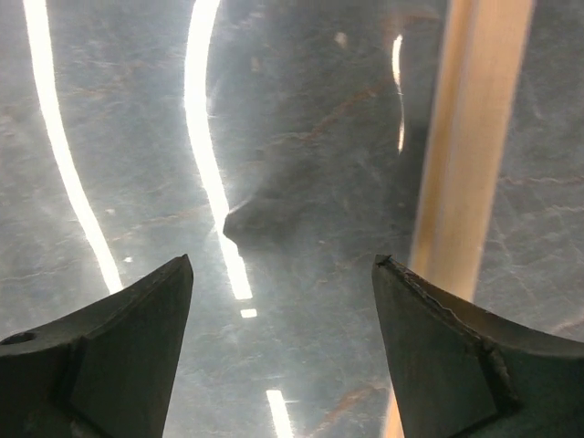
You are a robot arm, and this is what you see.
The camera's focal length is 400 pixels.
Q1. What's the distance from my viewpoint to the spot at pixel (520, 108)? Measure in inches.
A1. 5.6 in

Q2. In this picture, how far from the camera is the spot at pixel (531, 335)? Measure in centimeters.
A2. 7.6 cm

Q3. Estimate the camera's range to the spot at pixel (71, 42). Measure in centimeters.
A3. 15.9 cm

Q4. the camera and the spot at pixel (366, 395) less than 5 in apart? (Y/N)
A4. N

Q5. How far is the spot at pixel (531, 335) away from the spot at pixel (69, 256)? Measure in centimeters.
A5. 19.2 cm

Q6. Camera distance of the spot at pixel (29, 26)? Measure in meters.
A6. 0.159 m

